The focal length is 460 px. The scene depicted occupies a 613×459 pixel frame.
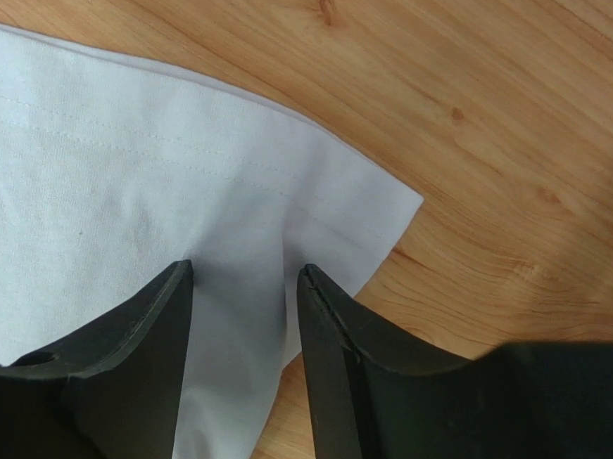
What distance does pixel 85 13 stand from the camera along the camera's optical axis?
129mm

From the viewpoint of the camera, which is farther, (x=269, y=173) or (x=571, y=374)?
(x=269, y=173)

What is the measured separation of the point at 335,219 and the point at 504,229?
0.061 metres

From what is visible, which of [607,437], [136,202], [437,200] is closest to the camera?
[607,437]

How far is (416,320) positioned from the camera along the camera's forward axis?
6.71 inches

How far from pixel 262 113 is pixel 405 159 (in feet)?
0.166

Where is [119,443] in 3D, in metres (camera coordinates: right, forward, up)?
(-0.028, 0.064, -0.032)

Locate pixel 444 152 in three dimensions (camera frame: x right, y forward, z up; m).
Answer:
(0.046, 0.159, 0.026)

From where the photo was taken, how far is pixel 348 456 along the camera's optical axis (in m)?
0.074

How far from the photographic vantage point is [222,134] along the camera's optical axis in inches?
5.63

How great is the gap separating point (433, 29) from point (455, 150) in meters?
0.040

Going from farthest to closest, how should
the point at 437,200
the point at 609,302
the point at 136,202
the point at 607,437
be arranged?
the point at 609,302 → the point at 437,200 → the point at 136,202 → the point at 607,437

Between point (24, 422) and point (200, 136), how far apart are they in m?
0.112

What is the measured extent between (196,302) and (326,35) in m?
0.097

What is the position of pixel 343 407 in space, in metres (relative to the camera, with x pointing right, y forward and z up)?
(0.006, 0.075, -0.029)

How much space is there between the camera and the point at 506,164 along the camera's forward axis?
0.164m

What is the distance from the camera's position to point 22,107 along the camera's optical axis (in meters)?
0.130

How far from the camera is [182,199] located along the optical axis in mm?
145

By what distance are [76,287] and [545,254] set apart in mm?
165

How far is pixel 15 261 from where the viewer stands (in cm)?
13.9

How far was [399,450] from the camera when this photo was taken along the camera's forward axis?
58 mm

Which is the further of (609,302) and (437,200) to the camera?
(609,302)
